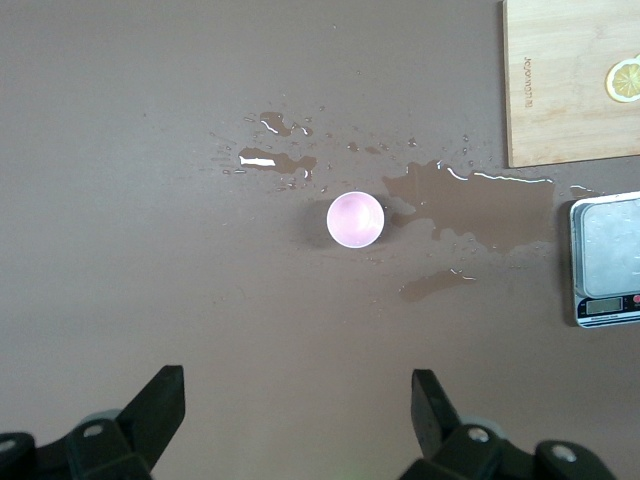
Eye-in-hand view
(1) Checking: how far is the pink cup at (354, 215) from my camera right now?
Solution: 21.3 in
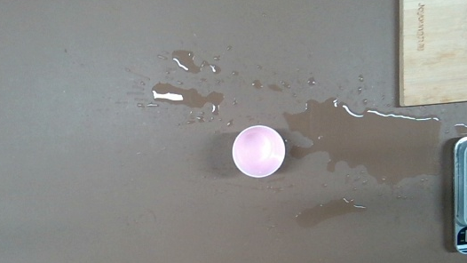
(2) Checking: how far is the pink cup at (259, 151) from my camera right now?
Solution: 21.1 in
